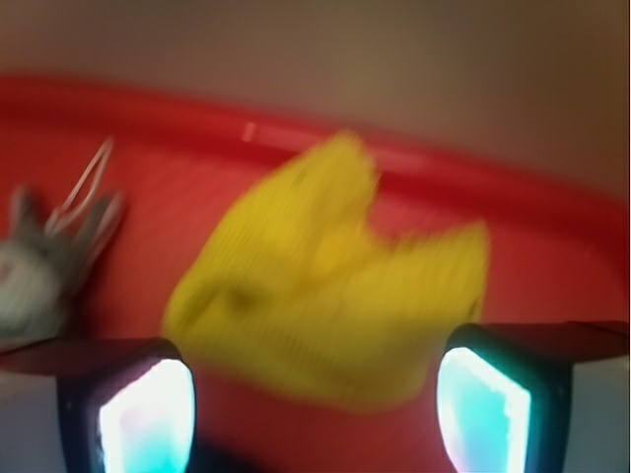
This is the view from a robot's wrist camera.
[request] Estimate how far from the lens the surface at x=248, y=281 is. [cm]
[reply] Somewhere near 12.3cm.
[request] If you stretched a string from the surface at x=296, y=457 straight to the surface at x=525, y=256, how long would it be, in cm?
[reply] Roughly 13.1cm in a straight line.
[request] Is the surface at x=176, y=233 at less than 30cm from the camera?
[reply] Yes
